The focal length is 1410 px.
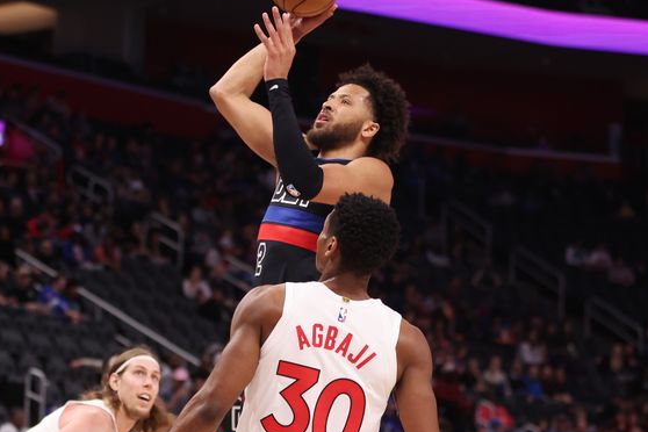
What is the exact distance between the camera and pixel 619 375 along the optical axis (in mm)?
24148

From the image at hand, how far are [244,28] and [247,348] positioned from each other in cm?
2692

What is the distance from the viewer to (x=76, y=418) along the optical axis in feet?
20.4

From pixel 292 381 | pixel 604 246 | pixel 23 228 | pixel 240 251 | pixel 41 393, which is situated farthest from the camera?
pixel 604 246

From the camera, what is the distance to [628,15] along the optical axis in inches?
1201

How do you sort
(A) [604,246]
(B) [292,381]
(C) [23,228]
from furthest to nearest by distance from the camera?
(A) [604,246]
(C) [23,228]
(B) [292,381]

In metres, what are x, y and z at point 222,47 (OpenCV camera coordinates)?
(-2.27, -3.78, 31.47)

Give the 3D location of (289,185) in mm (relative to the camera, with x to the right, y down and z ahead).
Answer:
(-137, -123, 5644)

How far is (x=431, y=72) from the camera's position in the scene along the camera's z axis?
111 feet

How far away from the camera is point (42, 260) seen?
17.6 m

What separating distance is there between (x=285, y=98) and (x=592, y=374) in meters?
19.0

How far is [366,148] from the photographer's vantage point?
5980mm

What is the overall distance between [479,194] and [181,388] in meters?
15.5

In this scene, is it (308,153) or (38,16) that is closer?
(308,153)

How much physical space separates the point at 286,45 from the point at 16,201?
13.0 meters

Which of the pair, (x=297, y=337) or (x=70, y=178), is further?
(x=70, y=178)

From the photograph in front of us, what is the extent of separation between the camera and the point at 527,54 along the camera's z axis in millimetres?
32157

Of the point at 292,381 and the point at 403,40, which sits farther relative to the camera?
the point at 403,40

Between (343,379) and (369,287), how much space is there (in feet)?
56.3

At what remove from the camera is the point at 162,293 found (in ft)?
63.0

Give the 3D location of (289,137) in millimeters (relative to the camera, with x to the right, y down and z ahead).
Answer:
(-132, -302, 5425)

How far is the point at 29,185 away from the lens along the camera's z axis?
19.3 meters

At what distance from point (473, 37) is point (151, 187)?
10.6 metres
